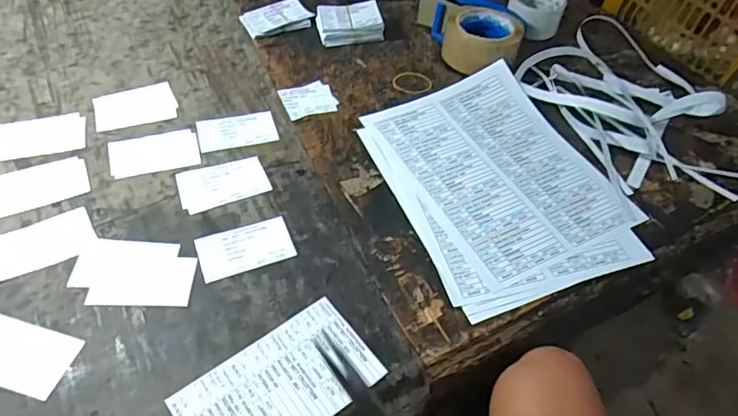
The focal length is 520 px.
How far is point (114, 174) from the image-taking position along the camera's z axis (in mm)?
558

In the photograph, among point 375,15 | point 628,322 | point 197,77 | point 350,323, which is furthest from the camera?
point 628,322

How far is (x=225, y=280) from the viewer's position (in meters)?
0.49

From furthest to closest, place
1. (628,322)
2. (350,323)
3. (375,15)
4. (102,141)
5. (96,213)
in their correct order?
1. (628,322)
2. (375,15)
3. (102,141)
4. (96,213)
5. (350,323)

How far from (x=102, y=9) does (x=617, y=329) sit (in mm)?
1241

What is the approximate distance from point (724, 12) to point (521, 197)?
1.761ft

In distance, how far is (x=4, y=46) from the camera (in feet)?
2.22

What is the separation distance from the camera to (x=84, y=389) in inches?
16.48

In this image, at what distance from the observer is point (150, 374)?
0.43 meters

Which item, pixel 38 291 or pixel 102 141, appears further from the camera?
pixel 102 141

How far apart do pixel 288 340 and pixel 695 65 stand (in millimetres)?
824

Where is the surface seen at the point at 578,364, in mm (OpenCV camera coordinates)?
(189, 142, 473)

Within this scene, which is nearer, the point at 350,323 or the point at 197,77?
the point at 350,323

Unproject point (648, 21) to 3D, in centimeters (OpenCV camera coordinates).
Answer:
(49.5, -33.1, 92.6)

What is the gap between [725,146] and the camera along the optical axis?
2.165 ft

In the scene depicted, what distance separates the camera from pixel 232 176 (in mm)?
572

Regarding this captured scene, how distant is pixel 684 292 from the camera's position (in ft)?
2.90

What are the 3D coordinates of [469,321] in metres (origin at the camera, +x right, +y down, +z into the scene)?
(0.092, 0.104, 0.479)

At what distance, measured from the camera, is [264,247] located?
51.4cm

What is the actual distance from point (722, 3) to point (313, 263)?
77.2 centimetres

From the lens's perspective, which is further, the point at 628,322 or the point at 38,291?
the point at 628,322

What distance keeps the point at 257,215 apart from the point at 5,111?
1.093 ft

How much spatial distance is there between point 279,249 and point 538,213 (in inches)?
11.05
